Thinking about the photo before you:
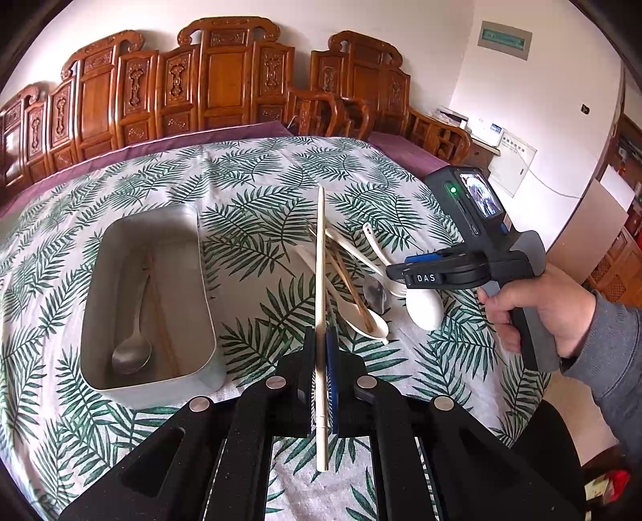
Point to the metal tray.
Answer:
(203, 306)

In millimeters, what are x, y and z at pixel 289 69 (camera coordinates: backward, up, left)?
(-942, 1048, 160)

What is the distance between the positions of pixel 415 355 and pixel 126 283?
328mm

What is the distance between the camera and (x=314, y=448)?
0.515 ft

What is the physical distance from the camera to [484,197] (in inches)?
6.82

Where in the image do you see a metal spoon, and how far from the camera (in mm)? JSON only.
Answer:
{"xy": [133, 355], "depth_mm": 156}

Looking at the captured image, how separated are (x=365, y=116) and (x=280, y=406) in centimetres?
91.6

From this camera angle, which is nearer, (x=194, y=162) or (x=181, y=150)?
(x=194, y=162)

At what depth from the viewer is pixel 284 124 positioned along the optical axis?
43.00 inches

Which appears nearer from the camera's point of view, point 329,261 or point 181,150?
point 329,261

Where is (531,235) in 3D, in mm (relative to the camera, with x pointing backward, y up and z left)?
(-151, 32, -178)

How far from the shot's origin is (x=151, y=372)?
168 millimetres

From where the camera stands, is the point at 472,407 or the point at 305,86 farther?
the point at 305,86

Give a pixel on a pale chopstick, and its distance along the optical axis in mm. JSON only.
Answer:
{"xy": [320, 261], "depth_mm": 164}

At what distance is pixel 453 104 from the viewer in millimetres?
1452

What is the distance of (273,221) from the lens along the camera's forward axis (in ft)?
1.11

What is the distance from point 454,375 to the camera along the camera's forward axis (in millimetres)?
217

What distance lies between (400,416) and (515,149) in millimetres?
1914

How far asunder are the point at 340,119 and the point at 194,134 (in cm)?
68.6

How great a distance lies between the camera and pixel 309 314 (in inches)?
9.63
